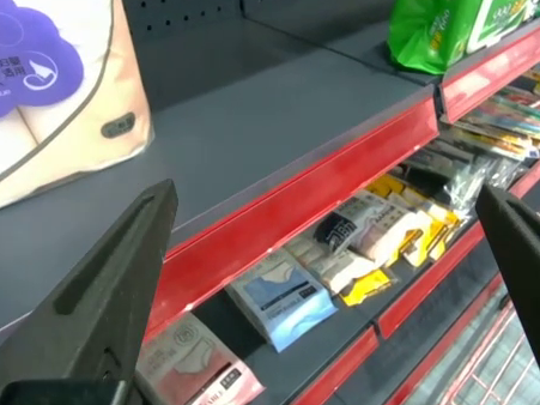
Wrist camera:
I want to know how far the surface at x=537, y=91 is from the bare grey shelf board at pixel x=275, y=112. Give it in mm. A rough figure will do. 1144 mm
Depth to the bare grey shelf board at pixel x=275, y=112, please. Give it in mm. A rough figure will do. 337 mm
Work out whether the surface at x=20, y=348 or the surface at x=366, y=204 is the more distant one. the surface at x=366, y=204
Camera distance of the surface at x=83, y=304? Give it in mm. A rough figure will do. 83 mm
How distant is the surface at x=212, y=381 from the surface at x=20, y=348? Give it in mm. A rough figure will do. 514 mm
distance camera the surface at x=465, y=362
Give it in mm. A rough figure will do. 997 mm
